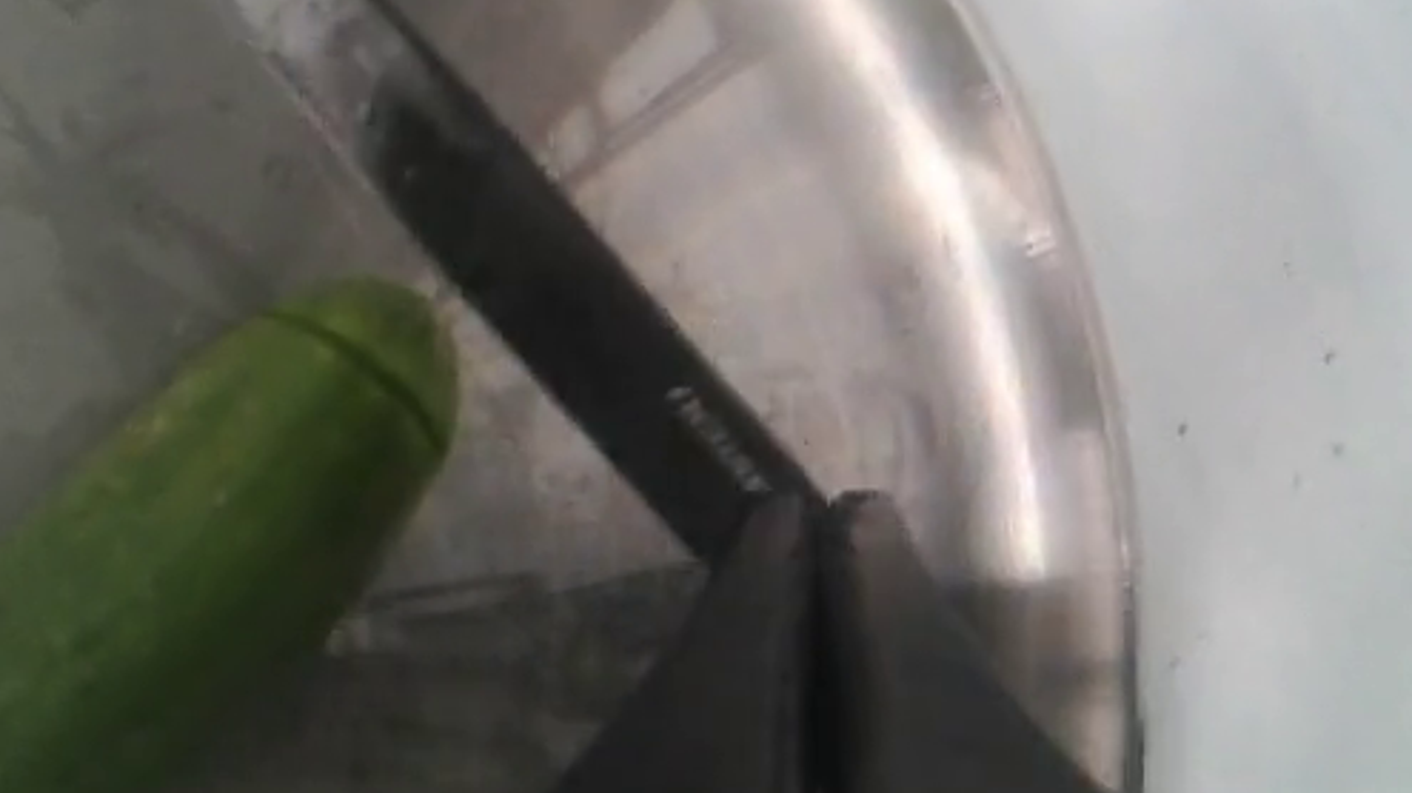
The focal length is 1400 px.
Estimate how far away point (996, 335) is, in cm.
20.2
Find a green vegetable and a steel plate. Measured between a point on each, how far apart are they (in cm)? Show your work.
Green vegetable: pixel (164, 586), depth ≈ 12.3 cm
Steel plate: pixel (834, 1), depth ≈ 19.2 cm
Offset across the image ≈ 8.6 cm
Depth offset = 19.2 − 12.3 = 6.9 cm
Distance = √(offset across the image² + depth offset²) = √(8.6² + 6.9²) = 11.0 cm
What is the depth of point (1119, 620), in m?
0.209
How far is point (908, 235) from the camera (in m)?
0.197
